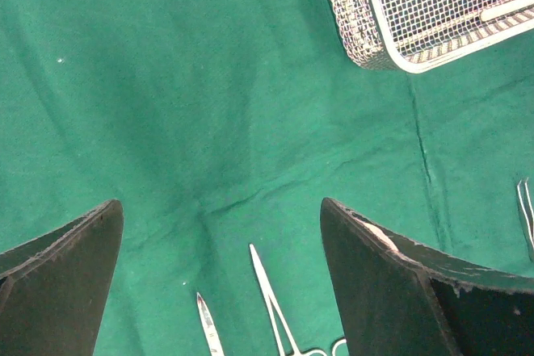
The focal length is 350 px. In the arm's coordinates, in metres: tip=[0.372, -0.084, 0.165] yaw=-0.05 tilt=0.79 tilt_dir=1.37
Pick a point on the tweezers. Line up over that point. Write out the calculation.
Tweezers: pixel (524, 194)
Spot straight below the gripper: (193, 166)
Offset right in the picture ≈ 0.346 m
Offset up in the picture ≈ -0.039 m
Picture right, in the arm's axes = (cos(yaw), sin(yaw)) = (cos(-0.05), sin(-0.05)) = (0.999, -0.050)
Picture up, in the arm's axes = (-sin(yaw), cos(yaw)) = (0.050, 0.999)
Move = offset right × picture right + offset up × picture up = 0.346 × (0.999, -0.050) + (-0.039) × (0.050, 0.999) = (0.344, -0.056) m
Target = tip + move = (0.372, -0.084) + (0.344, -0.056) = (0.716, -0.140) m
Distance to move = √(0.344² + (-0.056)²) = 0.349 m
Lined up to begin with (within 0.02 m)? 0.349 ≥ 0.02, so no
